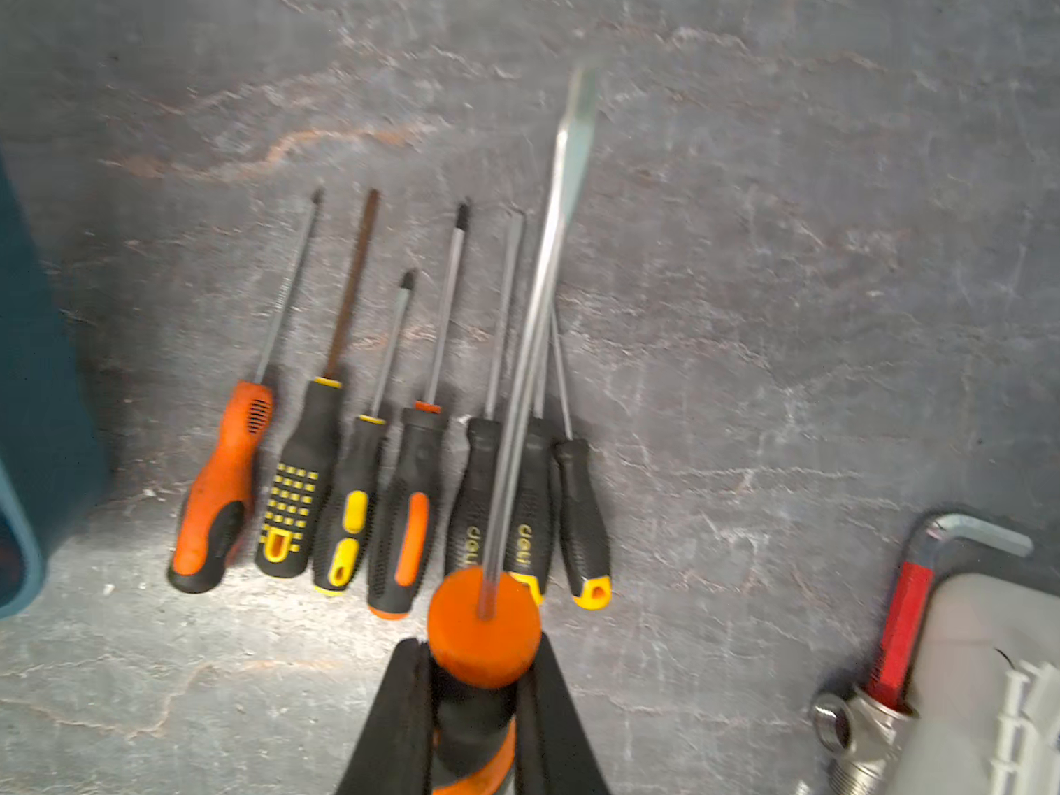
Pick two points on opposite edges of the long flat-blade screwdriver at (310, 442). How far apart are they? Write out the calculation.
Physical size ≈ 18.6 cm
Edges: (274, 575), (379, 198)
Size in pixels = √((379 - 274)² + (575 - 198)²) = 391 px
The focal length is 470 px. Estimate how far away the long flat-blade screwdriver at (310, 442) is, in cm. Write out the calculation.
Depth = focal length · physical size / size in pixels = 470 · 18.6 / 391 = 22.4 cm
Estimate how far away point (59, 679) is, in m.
0.258
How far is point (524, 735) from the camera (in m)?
0.077
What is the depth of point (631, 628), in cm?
24.7
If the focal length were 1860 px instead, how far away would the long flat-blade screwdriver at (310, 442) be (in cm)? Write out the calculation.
Depth = focal length · physical size / size in pixels = 1860 · 18.6 / 391 = 88.5 cm
